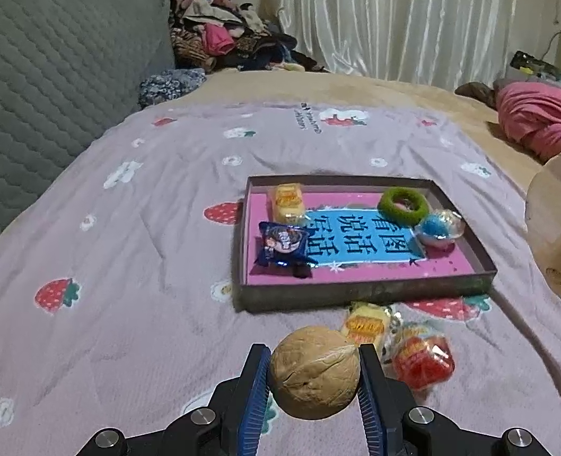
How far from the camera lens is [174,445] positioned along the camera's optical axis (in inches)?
2.52

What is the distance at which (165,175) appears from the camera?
555 mm

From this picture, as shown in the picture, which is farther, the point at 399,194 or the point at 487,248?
the point at 399,194

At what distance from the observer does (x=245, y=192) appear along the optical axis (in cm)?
46.7

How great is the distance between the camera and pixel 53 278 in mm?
342

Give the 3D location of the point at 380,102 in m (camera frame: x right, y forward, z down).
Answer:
(0.339, 1.063, -0.452)

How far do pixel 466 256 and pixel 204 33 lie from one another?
1.753 metres

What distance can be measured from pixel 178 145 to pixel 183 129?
10.5 centimetres

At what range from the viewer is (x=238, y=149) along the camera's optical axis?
63.0cm

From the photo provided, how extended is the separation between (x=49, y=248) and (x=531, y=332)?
2.069 feet

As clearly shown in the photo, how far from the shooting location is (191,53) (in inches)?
59.25

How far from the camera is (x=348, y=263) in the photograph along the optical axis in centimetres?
38.3

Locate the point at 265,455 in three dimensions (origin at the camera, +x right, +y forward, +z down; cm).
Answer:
(-1.5, 20.0, 16.6)

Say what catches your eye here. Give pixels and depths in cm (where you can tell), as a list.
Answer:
- round brown walnut (313, 373): 9.4 cm
- green ring (402, 206)
- shallow grey cardboard tray (364, 289): 32.6 cm
- blue snack packet (283, 245): 37.3 cm
- yellow sweet (287, 200): 44.5 cm

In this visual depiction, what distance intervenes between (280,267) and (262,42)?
5.814ft

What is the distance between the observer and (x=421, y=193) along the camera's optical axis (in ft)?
1.685

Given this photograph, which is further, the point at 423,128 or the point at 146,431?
the point at 423,128

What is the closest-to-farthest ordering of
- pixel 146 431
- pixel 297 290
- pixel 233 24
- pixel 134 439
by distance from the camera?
pixel 134 439
pixel 146 431
pixel 297 290
pixel 233 24
